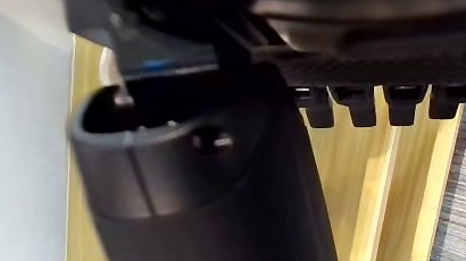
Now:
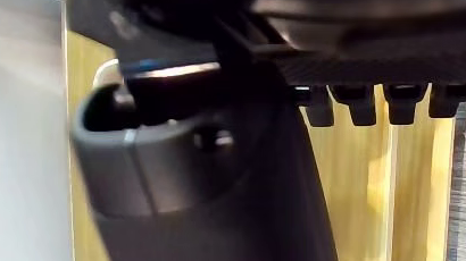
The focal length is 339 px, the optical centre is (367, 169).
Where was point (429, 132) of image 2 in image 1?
[430, 133]
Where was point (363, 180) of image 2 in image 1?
[359, 177]
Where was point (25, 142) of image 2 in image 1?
[29, 98]
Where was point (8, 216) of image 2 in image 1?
[6, 170]
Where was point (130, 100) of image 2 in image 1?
on the gripper
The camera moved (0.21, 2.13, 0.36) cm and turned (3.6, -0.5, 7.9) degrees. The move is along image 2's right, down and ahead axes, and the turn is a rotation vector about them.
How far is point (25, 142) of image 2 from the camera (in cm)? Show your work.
Match in image 1: (29, 98)
Lens distortion: too large to triangulate
Depth ≈ 29.5 cm
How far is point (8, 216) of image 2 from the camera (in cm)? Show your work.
Match in image 1: (6, 170)
Lens distortion: too large to triangulate
Depth ≈ 28.6 cm
